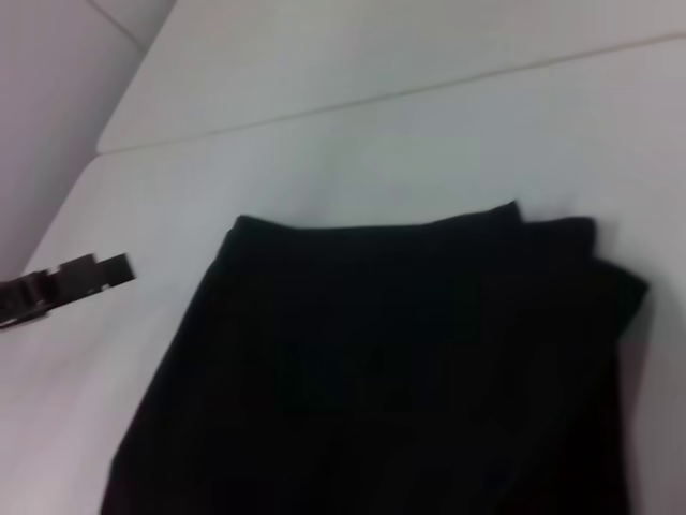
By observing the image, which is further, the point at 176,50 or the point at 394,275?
the point at 176,50

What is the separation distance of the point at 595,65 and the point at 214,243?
29.5 centimetres

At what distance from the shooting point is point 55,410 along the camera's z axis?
1.735 ft

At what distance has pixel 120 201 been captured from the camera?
66.5 cm

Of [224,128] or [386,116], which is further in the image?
[224,128]

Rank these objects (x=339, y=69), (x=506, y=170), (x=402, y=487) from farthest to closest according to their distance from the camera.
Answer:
(x=339, y=69)
(x=506, y=170)
(x=402, y=487)

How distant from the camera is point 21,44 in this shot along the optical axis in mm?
789

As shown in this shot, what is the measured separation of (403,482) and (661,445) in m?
0.105

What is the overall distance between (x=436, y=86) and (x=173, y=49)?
18.89 inches

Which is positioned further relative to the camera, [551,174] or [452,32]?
[452,32]

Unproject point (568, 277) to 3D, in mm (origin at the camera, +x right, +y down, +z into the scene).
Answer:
(96, 8, 287)

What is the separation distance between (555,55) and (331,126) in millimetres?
172

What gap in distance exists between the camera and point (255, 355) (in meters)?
0.370

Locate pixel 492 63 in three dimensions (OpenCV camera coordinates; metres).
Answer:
(0.088, -0.121, 0.404)

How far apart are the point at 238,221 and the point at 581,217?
25.0cm

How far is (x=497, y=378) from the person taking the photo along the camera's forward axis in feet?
0.927

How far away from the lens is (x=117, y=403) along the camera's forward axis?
47.5 centimetres

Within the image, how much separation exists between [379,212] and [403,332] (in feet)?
0.310

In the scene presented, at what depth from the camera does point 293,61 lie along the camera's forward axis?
0.578m

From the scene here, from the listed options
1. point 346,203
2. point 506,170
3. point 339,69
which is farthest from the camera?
point 339,69

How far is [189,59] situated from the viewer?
0.745 meters

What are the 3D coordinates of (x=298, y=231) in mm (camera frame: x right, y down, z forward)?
(-34, -19, 431)

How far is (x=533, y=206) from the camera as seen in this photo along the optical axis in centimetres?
32.6
